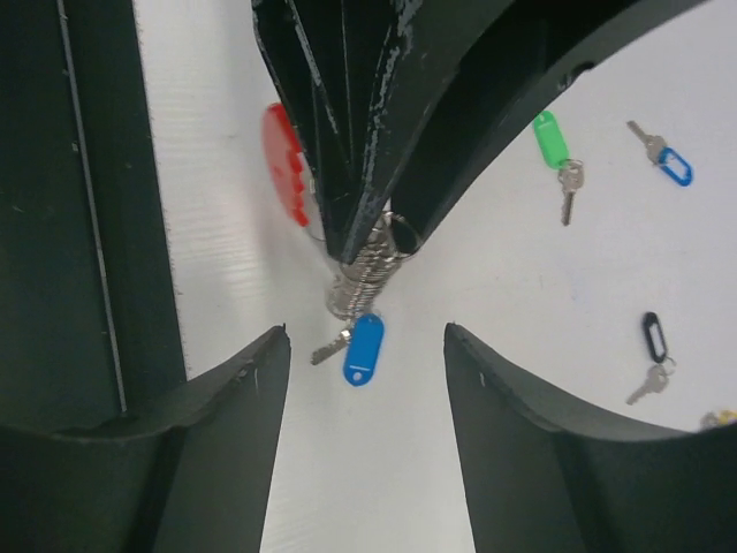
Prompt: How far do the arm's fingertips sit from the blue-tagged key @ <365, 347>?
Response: 5.8 inches.

